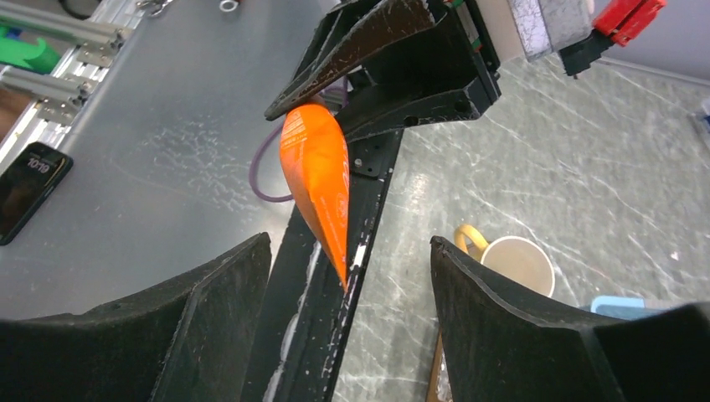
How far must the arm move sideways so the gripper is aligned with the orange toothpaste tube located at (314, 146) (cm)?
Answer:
1.8 centimetres left
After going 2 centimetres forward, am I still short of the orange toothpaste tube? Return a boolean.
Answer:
true
